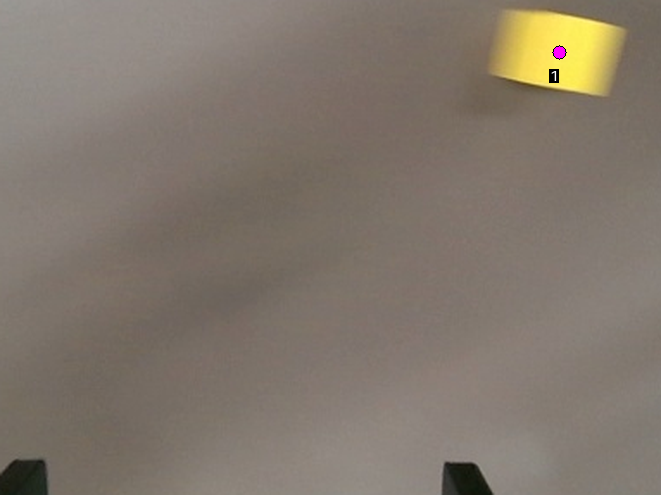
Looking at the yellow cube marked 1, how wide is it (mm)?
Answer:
Probably around 53 millimeters.
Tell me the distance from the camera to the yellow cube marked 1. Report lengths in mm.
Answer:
It's roughly 469 millimeters from the lens.
